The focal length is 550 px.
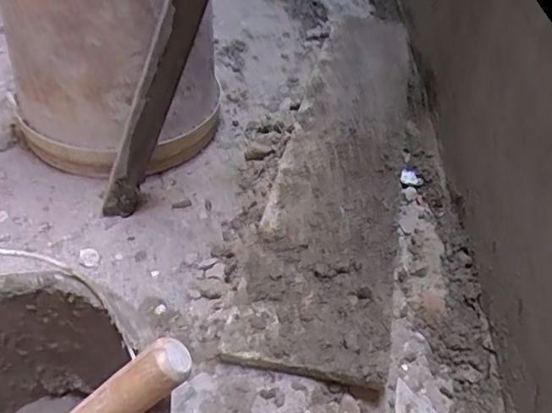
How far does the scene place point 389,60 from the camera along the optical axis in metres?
1.021

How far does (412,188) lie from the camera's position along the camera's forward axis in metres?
0.821

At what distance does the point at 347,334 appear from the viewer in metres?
0.575

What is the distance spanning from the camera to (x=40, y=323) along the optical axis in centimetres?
46.9

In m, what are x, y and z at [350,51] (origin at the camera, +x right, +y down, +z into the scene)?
(0.143, -0.300, 1.053)

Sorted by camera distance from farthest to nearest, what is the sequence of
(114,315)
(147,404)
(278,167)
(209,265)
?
1. (278,167)
2. (209,265)
3. (114,315)
4. (147,404)

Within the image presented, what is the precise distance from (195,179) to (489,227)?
409 mm

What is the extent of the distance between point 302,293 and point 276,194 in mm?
175

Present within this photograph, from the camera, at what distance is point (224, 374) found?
1.844 feet

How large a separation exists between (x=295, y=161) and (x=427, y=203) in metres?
0.204

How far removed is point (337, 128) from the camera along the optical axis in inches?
33.65

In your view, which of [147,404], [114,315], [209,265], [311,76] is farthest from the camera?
[311,76]

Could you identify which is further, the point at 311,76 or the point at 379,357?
the point at 311,76

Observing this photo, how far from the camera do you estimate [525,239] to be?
57.9 centimetres

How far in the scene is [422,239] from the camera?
0.750m

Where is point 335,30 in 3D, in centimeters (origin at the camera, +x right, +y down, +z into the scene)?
(12.5, -36.9, 114.7)

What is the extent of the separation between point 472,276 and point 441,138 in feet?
0.897

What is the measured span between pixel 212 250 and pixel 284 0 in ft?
2.649

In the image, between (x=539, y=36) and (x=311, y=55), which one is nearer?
(x=539, y=36)

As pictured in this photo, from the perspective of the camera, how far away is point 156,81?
592 mm

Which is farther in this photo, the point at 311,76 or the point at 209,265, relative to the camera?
the point at 311,76

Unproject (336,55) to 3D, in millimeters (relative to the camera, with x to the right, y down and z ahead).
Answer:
(116, -290, 1046)

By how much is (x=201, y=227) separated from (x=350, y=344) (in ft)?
0.871
